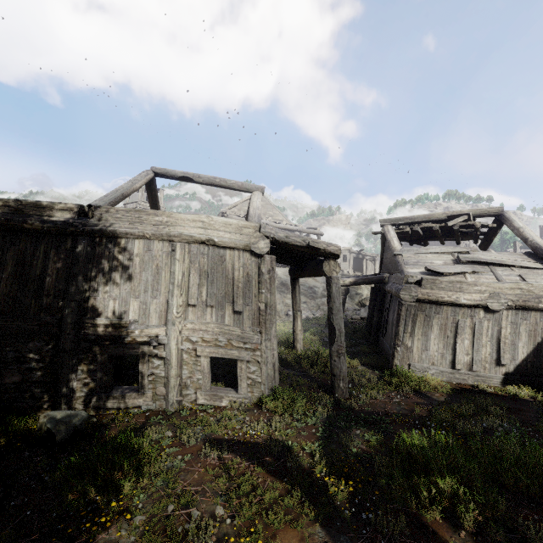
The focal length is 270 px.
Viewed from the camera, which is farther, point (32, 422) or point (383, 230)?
point (383, 230)

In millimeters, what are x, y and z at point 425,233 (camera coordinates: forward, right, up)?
(13891, 7879, 1932)

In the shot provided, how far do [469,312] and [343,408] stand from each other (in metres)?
5.37

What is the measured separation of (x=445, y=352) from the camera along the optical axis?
8.88m

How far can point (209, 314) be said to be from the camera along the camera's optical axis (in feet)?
23.7

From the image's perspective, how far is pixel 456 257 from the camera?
399 inches

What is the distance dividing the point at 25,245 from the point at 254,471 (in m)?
7.38

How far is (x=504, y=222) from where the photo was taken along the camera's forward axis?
11.7m

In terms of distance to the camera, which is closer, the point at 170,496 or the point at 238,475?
the point at 170,496

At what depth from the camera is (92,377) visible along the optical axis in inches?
260

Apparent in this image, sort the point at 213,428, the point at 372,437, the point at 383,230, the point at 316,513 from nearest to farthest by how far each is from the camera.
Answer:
the point at 316,513, the point at 372,437, the point at 213,428, the point at 383,230

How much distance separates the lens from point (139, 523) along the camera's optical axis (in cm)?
354

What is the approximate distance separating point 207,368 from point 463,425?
612 cm

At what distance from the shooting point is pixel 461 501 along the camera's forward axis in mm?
3676

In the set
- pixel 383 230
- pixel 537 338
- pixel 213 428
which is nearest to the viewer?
pixel 213 428

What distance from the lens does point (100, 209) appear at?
279 inches

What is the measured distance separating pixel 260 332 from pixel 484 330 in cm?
718

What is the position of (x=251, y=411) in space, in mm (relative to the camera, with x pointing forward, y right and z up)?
(6699, -492, -3465)

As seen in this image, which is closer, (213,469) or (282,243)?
(213,469)

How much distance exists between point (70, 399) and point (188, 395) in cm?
269

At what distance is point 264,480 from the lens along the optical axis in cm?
438

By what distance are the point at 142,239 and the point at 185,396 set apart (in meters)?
4.21

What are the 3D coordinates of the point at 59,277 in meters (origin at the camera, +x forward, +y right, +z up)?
(6.73, -5.25, -0.14)
